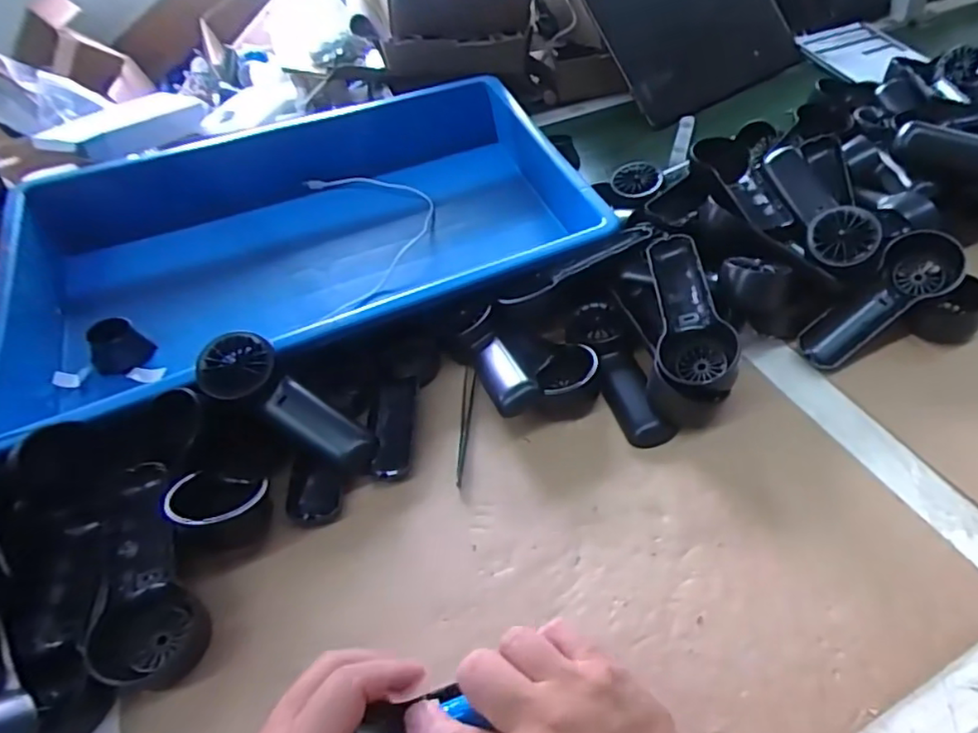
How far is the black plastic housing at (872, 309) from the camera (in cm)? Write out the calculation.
Edges: (799, 349), (958, 242)
True size: about 16.3 cm
Size in pixels = sqrt((958 - 799)^2 + (349 - 242)^2) = 192 px
Focal length: about 610 px
Depth = focal length * true size / size in pixels = 610 * 16.3 / 192 = 51.8 cm
